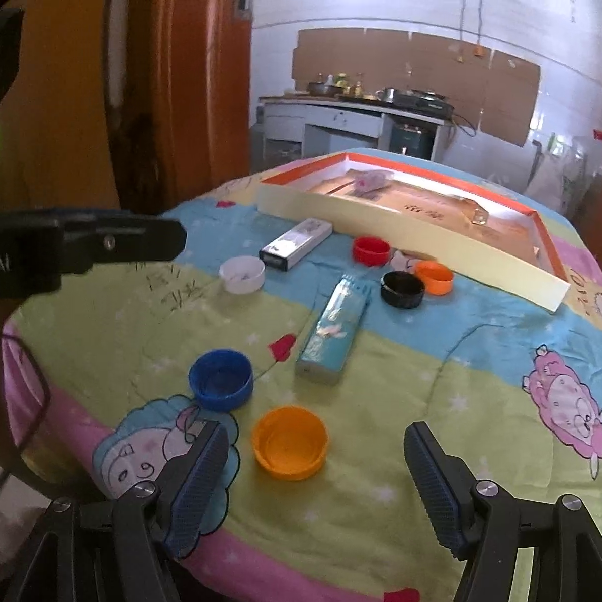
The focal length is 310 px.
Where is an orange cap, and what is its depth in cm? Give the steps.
Location: (289, 440)
Edge pixels: (251, 443), (328, 443)
Size in pixels = 328 − 251 = 77 px
Physical size ≈ 3.0 cm
Distance = focal length × physical size ÷ size in pixels = 310 × 3.0 ÷ 77 = 12.1 cm
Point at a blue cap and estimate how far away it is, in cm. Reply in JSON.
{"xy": [220, 379], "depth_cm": 14.8}
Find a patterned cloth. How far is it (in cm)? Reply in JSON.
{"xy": [476, 403], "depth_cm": 14.6}
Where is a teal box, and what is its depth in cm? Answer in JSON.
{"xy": [335, 330], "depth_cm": 16.4}
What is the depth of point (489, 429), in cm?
13.5
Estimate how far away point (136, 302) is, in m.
0.186
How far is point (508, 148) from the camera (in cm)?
144.2
